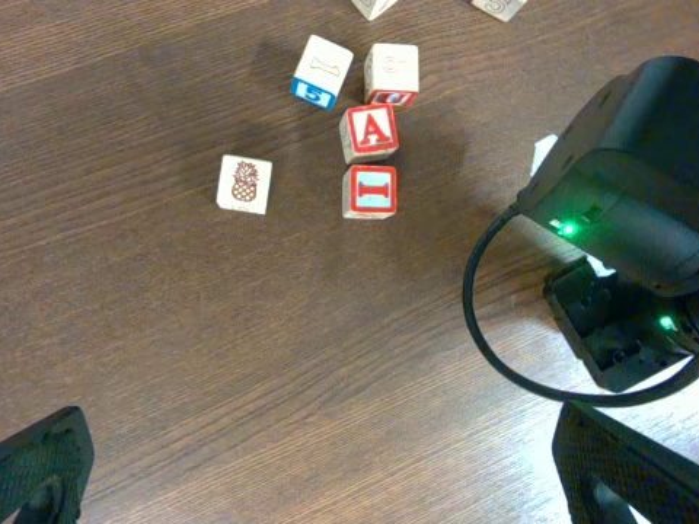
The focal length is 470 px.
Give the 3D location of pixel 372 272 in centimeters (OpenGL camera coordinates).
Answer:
(1.5, -0.8, -33.1)

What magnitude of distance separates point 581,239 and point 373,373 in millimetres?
188

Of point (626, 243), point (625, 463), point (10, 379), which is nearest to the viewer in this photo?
point (625, 463)

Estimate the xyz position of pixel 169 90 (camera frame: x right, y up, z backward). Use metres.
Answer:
(-0.121, 0.115, -0.311)

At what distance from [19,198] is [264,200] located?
0.160m

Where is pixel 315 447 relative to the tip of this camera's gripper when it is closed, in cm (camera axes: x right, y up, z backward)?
(-1.8, -9.2, -22.4)

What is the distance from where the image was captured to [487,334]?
344 mm

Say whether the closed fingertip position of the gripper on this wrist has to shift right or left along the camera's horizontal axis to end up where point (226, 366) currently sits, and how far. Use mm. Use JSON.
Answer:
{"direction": "left", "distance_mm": 76}

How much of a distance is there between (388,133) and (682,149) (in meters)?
0.186

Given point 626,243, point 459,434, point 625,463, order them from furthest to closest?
point 459,434, point 626,243, point 625,463

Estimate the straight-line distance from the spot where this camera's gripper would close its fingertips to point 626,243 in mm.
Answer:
131

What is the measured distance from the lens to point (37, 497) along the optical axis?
7.8 centimetres

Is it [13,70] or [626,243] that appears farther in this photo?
[13,70]

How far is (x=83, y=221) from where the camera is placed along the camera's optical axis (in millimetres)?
298

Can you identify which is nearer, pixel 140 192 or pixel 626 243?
pixel 626 243

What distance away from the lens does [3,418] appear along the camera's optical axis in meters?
0.284

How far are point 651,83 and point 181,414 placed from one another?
0.978 feet

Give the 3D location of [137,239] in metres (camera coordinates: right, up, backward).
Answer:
(-0.139, 0.015, -0.304)

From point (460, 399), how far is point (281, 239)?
16.9cm

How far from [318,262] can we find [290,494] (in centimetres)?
15.7

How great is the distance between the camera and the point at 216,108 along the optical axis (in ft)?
1.038

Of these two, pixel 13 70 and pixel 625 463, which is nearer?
pixel 625 463

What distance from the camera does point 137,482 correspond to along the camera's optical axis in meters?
0.297

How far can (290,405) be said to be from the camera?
317mm

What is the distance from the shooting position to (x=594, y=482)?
0.085 metres

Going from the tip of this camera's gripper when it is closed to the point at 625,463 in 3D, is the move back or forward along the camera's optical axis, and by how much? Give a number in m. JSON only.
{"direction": "back", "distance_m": 0.019}

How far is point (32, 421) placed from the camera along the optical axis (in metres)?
0.287
